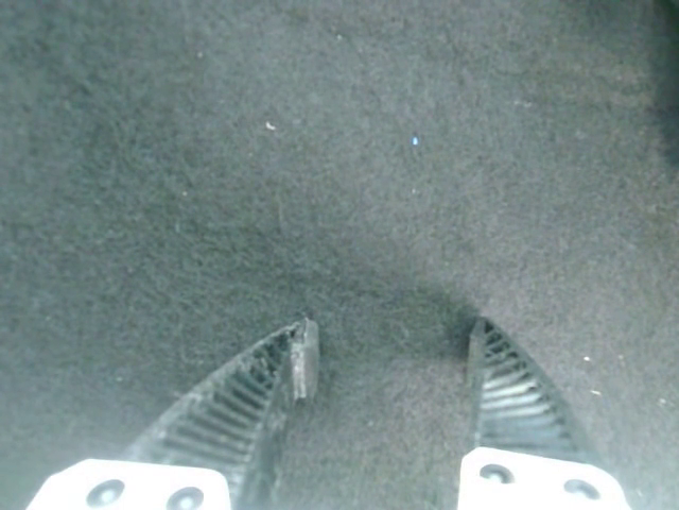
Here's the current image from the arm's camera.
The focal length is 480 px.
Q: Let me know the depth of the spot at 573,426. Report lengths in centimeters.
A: I'd say 9.1 centimeters.
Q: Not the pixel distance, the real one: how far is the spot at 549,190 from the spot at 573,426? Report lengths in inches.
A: 3.1 inches
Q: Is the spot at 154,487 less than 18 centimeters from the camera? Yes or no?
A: Yes
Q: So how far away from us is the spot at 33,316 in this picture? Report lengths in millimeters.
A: Approximately 137 millimeters.
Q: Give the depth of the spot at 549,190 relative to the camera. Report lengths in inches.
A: Looks like 5.8 inches.
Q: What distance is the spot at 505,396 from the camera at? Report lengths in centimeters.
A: Approximately 9.8 centimeters.
